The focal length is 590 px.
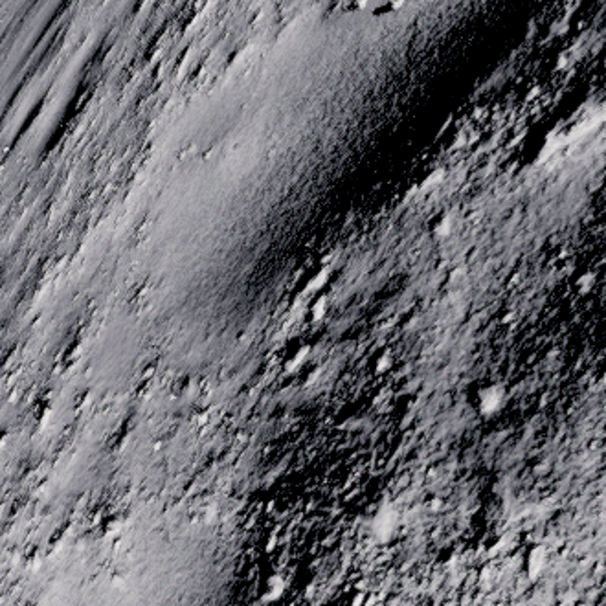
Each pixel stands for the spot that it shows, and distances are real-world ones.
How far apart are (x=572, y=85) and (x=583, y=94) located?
42 mm

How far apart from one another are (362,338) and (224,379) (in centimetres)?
43

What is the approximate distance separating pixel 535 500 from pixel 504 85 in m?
0.93

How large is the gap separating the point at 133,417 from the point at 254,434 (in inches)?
21.9

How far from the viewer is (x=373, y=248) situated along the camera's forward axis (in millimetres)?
1447

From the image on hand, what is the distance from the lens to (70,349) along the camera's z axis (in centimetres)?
228

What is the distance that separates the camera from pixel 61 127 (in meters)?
3.93

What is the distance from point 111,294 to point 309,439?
1300mm

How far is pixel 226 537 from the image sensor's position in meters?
1.28

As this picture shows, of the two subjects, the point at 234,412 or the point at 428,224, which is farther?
the point at 234,412

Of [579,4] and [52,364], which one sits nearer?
[579,4]

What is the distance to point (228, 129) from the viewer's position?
225 centimetres

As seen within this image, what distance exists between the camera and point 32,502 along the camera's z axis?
6.29 feet

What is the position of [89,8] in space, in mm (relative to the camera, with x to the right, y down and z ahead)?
(-1790, -2397, 5008)

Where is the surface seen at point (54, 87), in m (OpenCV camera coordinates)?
(-1.96, -1.66, 4.63)

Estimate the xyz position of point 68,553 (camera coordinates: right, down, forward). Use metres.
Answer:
(-0.71, 0.76, 1.63)

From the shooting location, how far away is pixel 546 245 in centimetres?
116

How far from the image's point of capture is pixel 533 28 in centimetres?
147

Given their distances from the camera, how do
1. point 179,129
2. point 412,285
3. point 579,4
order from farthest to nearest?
point 179,129
point 579,4
point 412,285

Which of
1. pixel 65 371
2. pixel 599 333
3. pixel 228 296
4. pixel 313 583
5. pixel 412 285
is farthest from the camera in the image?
pixel 65 371

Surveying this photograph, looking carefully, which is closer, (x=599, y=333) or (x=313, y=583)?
(x=599, y=333)

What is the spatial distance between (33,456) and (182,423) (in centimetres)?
86

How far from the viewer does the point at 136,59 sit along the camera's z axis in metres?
3.44
